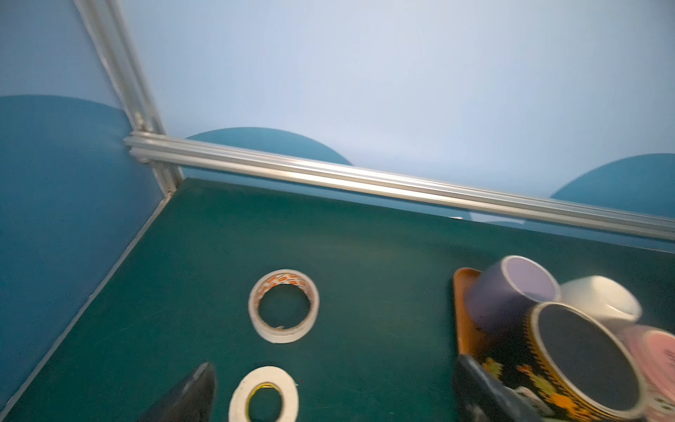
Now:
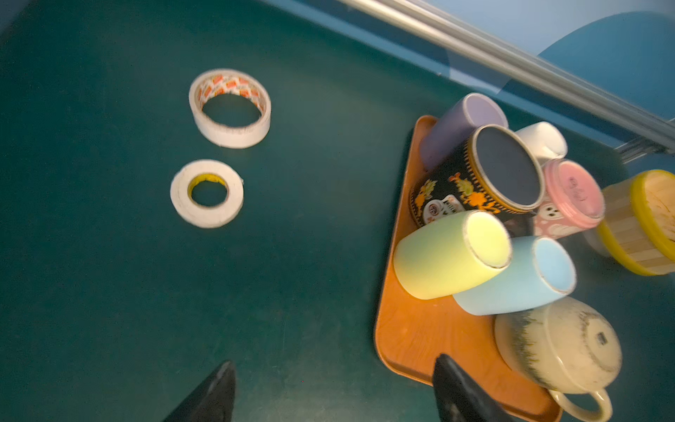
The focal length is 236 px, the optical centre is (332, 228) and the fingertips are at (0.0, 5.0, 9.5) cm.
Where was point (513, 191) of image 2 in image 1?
[606, 394]
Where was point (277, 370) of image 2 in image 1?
out of view
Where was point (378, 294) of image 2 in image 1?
out of view
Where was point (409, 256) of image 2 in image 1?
out of view
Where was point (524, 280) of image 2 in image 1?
out of view
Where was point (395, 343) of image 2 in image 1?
out of view
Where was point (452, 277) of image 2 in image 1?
out of view
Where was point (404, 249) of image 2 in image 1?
out of view
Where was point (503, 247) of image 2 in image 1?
out of view
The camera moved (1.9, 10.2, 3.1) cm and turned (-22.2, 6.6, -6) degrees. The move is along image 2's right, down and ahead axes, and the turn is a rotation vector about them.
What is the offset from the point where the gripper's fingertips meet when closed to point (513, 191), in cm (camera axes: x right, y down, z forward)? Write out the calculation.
In image 1: (606, 394)
Lens distortion: small, but non-square pixels can throw off triangulation
Depth by eye ≈ 24.8 cm
Right of the camera ≈ 19.0 cm
Down from the camera ≈ -3.7 cm
From the fingertips = (right, down, depth) - fingertips = (19.0, -3.7, 24.8) - (0.0, 5.0, 9.5) = (19.0, -8.7, 15.3) cm
Would closing now pinch that exact spot? no
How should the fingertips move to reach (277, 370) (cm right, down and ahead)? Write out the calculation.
In image 1: out of view, so can't triangulate
Depth by eye ≈ 23.5 cm
Right of the camera ≈ -5.5 cm
Down from the camera ≈ 13.2 cm
From the fingertips = (right, down, depth) - fingertips = (-5.5, 13.2, 23.5) - (0.0, 5.0, 9.5) = (-5.5, 8.2, 14.0) cm
Would closing now pinch that exact spot? no
